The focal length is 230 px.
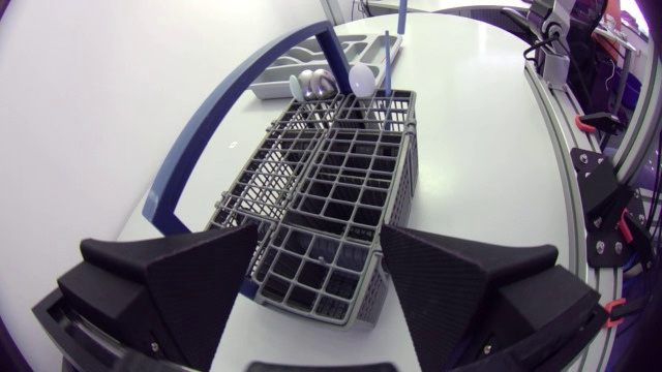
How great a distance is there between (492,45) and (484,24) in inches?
8.60

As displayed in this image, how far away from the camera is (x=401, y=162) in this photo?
16.4 centimetres

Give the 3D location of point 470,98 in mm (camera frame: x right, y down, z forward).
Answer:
(268, -126, 348)

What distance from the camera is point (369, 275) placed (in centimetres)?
11.9

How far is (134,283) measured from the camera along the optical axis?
3.7 cm

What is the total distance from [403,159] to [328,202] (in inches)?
2.51

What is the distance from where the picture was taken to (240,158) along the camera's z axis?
45.5cm

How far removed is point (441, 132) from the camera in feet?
1.06

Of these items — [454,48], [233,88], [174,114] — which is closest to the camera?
[233,88]

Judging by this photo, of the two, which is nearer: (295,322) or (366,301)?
(366,301)

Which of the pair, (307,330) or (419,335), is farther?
(307,330)

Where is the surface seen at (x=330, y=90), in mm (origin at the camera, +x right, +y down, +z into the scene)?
(10, -87, 251)

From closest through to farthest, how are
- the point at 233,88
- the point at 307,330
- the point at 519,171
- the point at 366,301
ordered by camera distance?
the point at 233,88 → the point at 366,301 → the point at 307,330 → the point at 519,171

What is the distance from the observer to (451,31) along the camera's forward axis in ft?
1.82

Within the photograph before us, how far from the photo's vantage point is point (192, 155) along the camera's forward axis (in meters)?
0.09

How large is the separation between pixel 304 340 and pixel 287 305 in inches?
5.19

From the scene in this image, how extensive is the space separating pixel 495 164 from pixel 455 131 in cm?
8.5

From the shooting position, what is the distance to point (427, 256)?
62mm

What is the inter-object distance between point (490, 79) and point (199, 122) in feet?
1.67

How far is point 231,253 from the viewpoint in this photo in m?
0.08

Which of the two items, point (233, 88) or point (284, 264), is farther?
point (284, 264)

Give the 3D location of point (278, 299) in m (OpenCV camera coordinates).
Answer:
(-0.027, 0.082, 0.129)

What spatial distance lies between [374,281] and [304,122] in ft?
0.54
